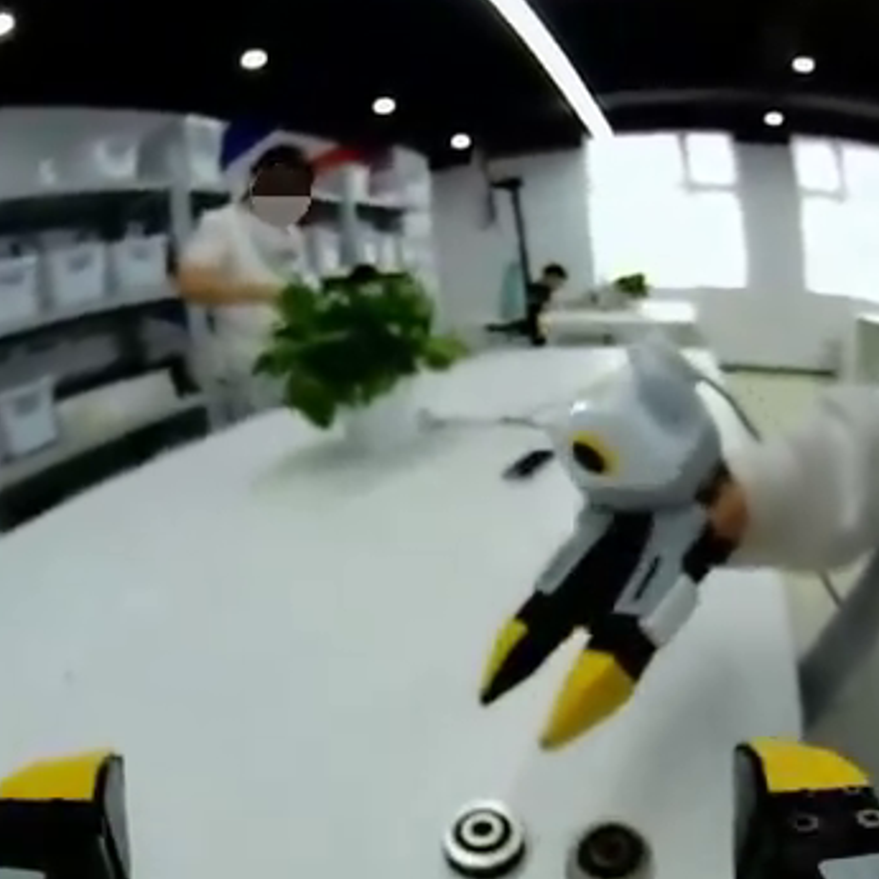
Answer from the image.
The green plant near (x=355, y=332) measures 11 inches across.
The green plant near (x=355, y=332) sits 32 inches from the camera.
